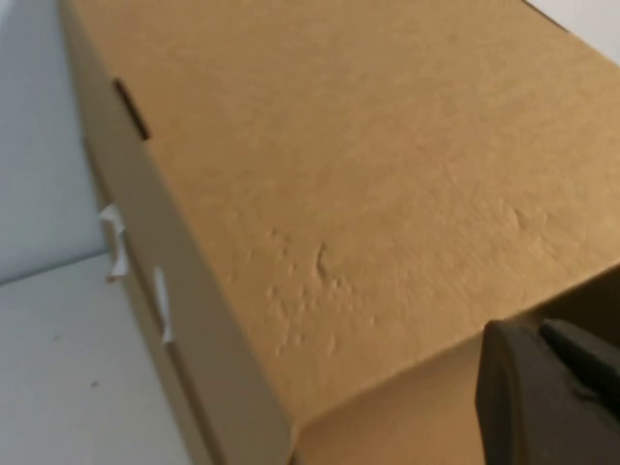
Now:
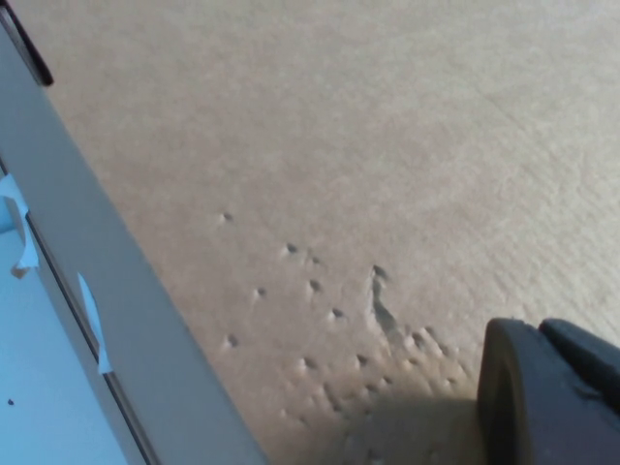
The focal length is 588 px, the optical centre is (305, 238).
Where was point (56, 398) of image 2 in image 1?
[131, 384]
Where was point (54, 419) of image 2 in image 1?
[129, 401]
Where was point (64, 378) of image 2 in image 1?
[138, 369]
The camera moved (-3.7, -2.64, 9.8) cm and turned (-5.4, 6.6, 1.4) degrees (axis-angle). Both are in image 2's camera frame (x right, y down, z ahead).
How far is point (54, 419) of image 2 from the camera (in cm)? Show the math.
Match in image 1: (129, 401)
Lens distortion: small
With the camera's turn undone = (129, 401) rotated by (5.4, -6.6, -1.4) degrees = (61, 353)
Disparity in y = 353 − 419 = -66 px
Pixels from centre = 353 − 238 = 115 px
Depth = (focal length × move down − pixels from centre × move ahead) ÷ disparity = (588 × (-2.64) − 115 × 9.8) ÷ (-66) = (-1552.32 − 1127) ÷ (-66) = -2679.32 ÷ (-66) = 40.6 cm
